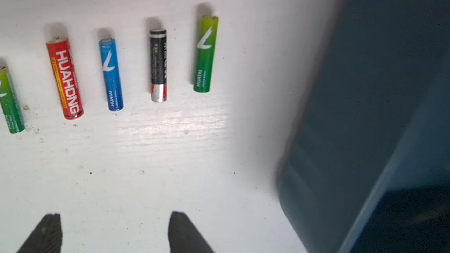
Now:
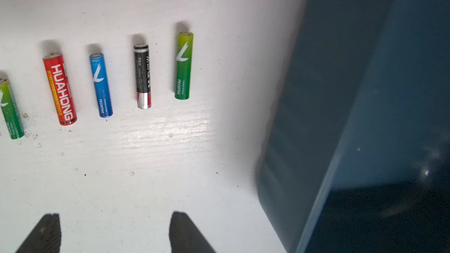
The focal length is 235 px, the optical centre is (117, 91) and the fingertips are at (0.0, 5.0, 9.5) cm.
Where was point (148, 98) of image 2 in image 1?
[164, 90]
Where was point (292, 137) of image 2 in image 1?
[326, 135]
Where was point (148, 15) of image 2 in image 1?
out of view
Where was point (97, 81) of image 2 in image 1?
[107, 70]
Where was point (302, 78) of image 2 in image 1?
[339, 69]
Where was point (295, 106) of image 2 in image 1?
[329, 101]
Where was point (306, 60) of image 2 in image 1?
[347, 49]
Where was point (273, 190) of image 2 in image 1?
[298, 192]
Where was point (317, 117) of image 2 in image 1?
[360, 114]
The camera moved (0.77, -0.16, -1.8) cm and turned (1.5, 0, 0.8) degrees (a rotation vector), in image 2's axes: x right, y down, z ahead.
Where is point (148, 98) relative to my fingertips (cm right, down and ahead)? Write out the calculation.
In image 1: (164, 90)
Lens distortion: small
Without the rotation = (164, 90) rotated by (-1.5, 0, -0.8) degrees = (164, 95)
Disparity in x = 164 − 148 = 16 px
Pixels from centre = 164 − 117 = 47 px
Depth = (focal length × move right − pixels from centre × move ahead) / disparity = (235 × 0.77 − 47 × (-1.8)) / 16 = (180.95 − (-84.6)) / 16 = 265.55 / 16 = 16.6 cm
Right of the camera = (x − centre x) × depth / focal length = (148 − 117) × 16.6 / 235 = 2.2 cm
Down from the camera = (y − centre y) × depth / focal length = (98 − 91) × 16.6 / 235 = 0.5 cm
Offset = (right, down, depth) − fingertips = (2.2, 0.5, 16.6) − (0.0, 5.0, 9.5) = (2.2, -4.5, 7.1) cm
Between the fingers? no
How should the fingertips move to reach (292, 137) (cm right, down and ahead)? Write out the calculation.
In image 1: (326, 135)
Lens distortion: small
Without the rotation = (326, 135) rotated by (-1.5, 0, -0.8) degrees = (328, 138)
Disparity in x = 328 − 292 = 36 px
Pixels from centre = 328 − 117 = 211 px
Depth = (focal length × move right − pixels from centre × move ahead) / disparity = (235 × 0.77 − 211 × (-1.8)) / 36 = (180.95 − (-379.8)) / 36 = 560.75 / 36 = 15.6 cm
Right of the camera ≈ 11.7 cm
Down from the camera ≈ 2.8 cm
Offset = (right, down, depth) − fingertips = (11.7, 2.8, 15.6) − (0.0, 5.0, 9.5) = (11.7, -2.2, 6.1) cm
Between the fingers? no
